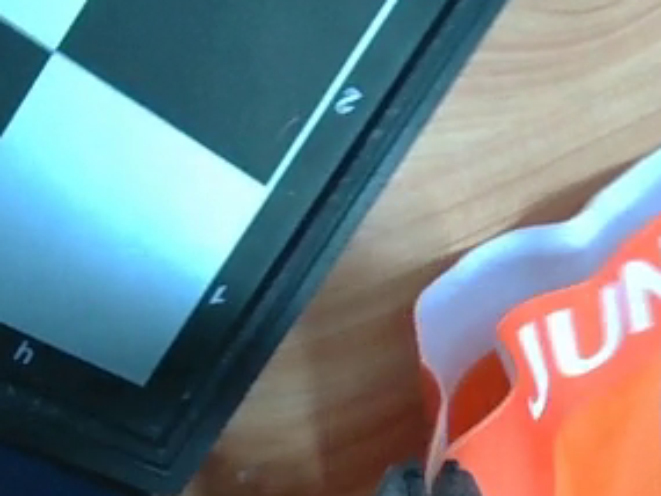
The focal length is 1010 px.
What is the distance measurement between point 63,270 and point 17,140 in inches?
0.75

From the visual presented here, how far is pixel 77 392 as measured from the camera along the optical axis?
0.502ft

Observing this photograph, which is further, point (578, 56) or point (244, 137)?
point (578, 56)

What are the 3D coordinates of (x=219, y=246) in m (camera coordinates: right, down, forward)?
(-0.016, 0.000, 0.155)

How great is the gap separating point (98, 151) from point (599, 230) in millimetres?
107

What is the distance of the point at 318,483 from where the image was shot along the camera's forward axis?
200mm

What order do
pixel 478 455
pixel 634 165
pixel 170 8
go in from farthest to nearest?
pixel 634 165 > pixel 478 455 > pixel 170 8

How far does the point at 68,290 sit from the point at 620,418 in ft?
0.397

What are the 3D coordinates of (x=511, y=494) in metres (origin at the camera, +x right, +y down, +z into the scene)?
(0.036, 0.049, 0.195)

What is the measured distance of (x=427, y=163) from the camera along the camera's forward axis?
0.188 metres

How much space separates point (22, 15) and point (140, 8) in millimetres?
15

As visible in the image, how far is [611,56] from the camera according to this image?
0.647 feet

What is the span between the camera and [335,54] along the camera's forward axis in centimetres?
15.3

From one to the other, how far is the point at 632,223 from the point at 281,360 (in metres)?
0.078

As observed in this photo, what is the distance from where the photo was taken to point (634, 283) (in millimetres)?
202

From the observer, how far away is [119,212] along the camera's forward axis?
147 millimetres

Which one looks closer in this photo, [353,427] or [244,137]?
[244,137]

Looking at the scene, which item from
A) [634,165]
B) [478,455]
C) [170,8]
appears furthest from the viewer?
[634,165]

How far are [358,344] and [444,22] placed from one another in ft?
0.217

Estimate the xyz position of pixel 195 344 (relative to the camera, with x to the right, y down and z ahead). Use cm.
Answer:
(-2.0, 1.5, 15.8)

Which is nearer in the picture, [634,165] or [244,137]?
[244,137]

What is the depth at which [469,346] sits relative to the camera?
0.648 feet

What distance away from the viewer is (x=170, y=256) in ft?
0.499
